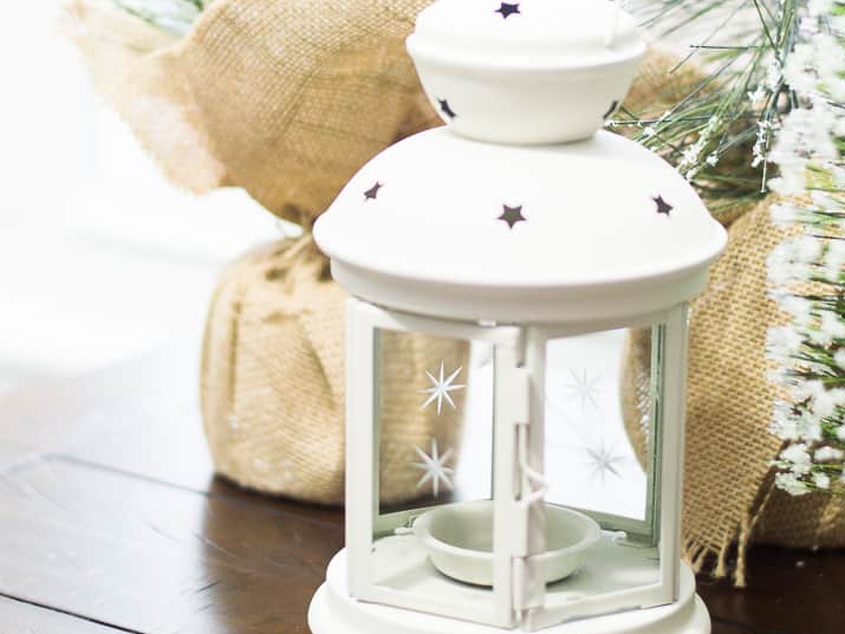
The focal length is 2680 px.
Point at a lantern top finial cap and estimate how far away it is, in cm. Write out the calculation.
Position in the image: (525, 57)
Edges: (409, 51), (638, 59)
Size in the image = √((638 − 409)² + (59 − 51)²) = 229 px
True size ≈ 6.7 cm
Depth = focal length × true size / size in the image = 2680 × 6.7 / 229 = 78.4 cm
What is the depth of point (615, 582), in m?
0.812
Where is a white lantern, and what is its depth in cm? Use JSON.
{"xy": [513, 295], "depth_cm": 75.5}
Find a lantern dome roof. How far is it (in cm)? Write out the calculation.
Position in the image: (520, 230)
Edges: (317, 224), (725, 235)
Size in the image = √((725 − 317)² + (235 − 224)²) = 408 px
True size ≈ 11.7 cm
Depth = focal length × true size / size in the image = 2680 × 11.7 / 408 = 76.9 cm
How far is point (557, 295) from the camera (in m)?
0.755
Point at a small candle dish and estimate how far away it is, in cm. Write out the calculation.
Position in the image: (475, 547)
Edges: (417, 538), (595, 542)
Size in the image = √((595 − 417)² + (542 − 538)²) = 178 px
True size ≈ 5.5 cm
Depth = focal length × true size / size in the image = 2680 × 5.5 / 178 = 82.8 cm
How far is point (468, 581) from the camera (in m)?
0.808
